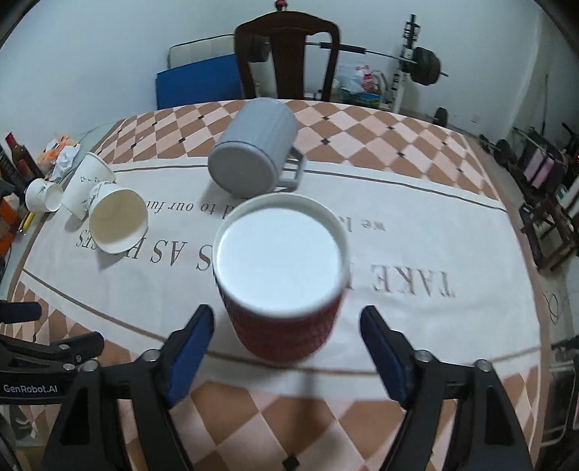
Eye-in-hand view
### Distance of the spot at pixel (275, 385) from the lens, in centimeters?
13

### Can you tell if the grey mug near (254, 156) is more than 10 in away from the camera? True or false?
false

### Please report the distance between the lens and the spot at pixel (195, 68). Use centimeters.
84

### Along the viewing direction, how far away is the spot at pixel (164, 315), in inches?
6

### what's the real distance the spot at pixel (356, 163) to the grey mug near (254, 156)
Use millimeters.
129

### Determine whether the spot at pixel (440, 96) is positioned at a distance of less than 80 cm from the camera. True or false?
false

